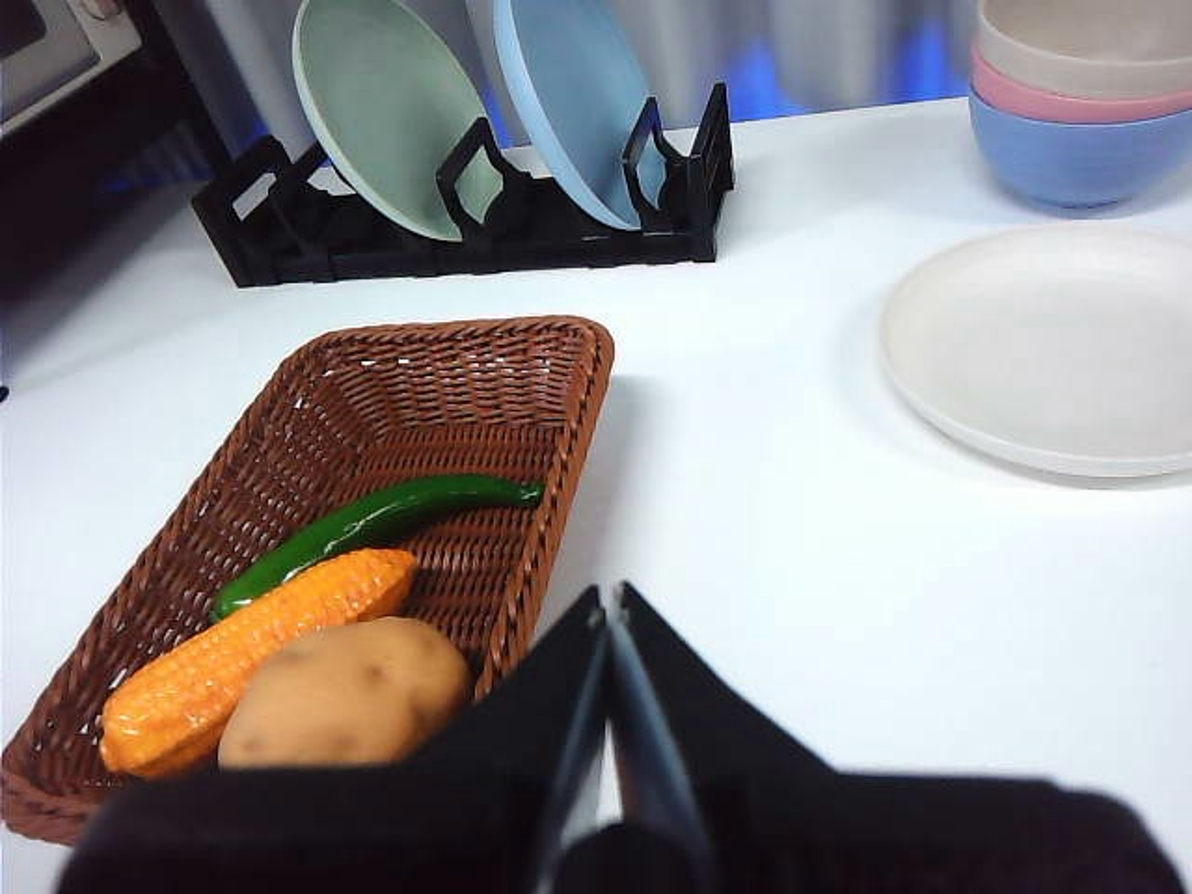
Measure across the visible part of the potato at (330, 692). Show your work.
Physical size ≈ 8.0 cm
Edge pixels: (242, 696), (471, 687)
Size in the image = √((471 − 242)² + (696 − 687)²) = 229 px
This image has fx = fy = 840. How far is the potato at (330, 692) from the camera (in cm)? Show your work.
Depth = focal length × physical size / size in the image = 840 × 8.0 / 229 = 29.3 cm
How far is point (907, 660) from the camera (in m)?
0.338
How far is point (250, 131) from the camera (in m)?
0.847
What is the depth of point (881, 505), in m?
0.399
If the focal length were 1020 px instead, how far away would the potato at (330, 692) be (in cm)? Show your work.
Depth = focal length × physical size / size in the image = 1020 × 8.0 / 229 = 35.6 cm
